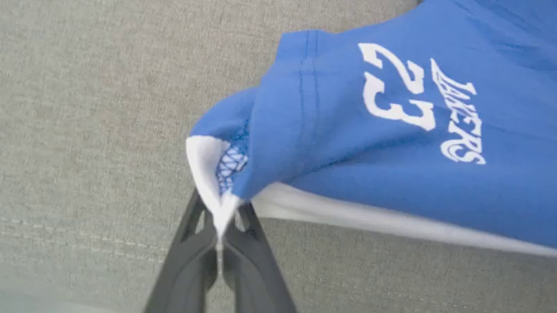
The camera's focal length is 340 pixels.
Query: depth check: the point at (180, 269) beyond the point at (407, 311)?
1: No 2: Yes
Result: 1
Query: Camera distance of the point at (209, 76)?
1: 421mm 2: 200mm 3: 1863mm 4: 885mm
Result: 2
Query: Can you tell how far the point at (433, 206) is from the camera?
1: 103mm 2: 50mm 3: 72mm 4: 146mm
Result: 4
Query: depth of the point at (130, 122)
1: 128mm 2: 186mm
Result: 2
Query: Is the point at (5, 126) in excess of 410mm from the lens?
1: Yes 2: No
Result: 2
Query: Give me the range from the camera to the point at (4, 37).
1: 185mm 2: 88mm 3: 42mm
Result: 1
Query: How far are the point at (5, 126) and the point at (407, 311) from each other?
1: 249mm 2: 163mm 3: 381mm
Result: 1
